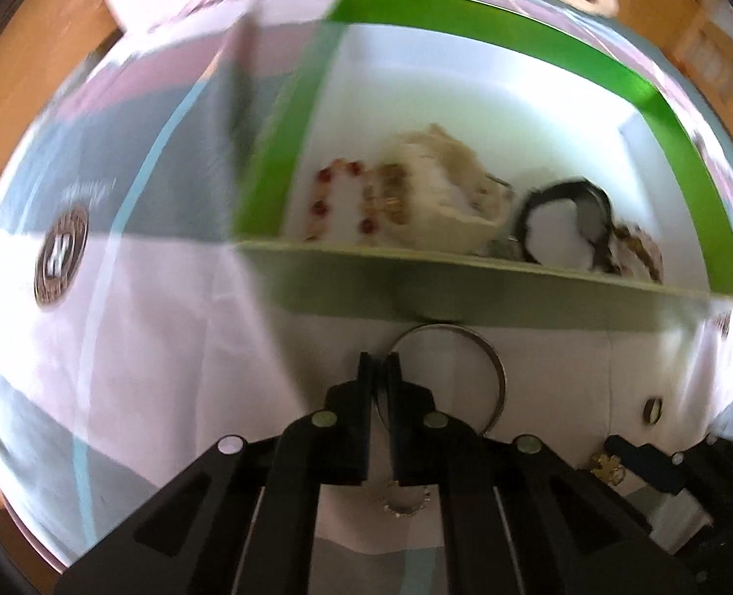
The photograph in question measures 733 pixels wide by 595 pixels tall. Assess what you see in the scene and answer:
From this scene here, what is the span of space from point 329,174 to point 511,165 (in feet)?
0.371

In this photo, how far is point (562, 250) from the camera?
146mm

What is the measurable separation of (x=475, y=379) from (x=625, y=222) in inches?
6.72

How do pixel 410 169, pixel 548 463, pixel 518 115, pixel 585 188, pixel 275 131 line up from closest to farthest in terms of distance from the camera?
pixel 548 463
pixel 275 131
pixel 410 169
pixel 585 188
pixel 518 115

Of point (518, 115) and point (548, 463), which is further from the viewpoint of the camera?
point (518, 115)

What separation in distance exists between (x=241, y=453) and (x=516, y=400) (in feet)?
0.389

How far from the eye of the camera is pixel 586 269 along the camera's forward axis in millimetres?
143

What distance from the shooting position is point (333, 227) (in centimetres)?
14.4

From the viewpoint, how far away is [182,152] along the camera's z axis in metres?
0.158

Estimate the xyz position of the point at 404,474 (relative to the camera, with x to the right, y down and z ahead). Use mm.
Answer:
(9, 43, 64)

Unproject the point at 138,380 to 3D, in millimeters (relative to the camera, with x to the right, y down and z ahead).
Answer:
(-119, 44, 119)

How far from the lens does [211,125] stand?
16.1 centimetres

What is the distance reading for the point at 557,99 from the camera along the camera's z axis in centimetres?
17.9

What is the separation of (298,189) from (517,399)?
0.446 ft

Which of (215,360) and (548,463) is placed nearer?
(548,463)

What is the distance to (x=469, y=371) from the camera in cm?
12.8

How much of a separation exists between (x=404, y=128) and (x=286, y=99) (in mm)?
107

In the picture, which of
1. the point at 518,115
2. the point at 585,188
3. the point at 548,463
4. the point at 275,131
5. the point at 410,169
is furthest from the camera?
the point at 518,115

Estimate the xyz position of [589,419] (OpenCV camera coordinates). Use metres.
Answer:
(0.119, 0.068, 0.121)

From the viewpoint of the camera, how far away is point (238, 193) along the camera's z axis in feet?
0.480

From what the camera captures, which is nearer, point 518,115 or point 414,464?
point 414,464

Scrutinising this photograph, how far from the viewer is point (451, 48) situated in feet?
0.528

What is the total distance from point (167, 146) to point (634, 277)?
1.096 ft
